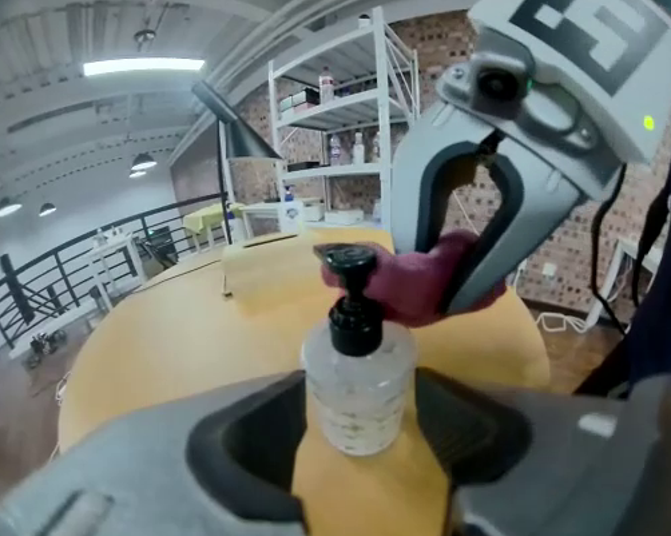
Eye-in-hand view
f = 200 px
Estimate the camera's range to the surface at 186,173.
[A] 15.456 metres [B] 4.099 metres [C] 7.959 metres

[B]

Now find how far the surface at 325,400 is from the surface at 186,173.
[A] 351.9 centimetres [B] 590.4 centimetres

[B]

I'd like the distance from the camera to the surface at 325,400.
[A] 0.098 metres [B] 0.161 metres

[A]

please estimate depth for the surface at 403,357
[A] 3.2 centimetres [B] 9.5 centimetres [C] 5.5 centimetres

[B]

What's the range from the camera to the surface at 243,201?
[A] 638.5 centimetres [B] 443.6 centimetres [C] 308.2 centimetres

[C]

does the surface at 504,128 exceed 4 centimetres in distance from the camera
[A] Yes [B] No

[A]

